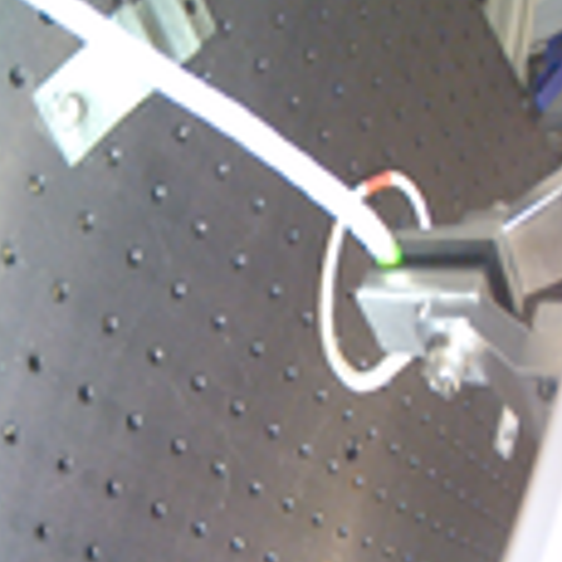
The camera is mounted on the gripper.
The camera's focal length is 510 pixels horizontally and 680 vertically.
For point (x=281, y=339) versus point (x=85, y=339), closer to the camera is point (x=85, y=339).
The camera is separated from point (x=373, y=173) by 0.307 m.
Measured in 3D, the distance from point (x=373, y=173) to point (x=163, y=422) is 0.168 m.
In the real scene, point (x=359, y=31) and point (x=281, y=339) are separated by 0.150 m, point to point.
Looking at point (x=359, y=31) and point (x=163, y=422), what sits nearer the lens is point (x=163, y=422).
The camera is separated from point (x=100, y=403) by 0.208 m.
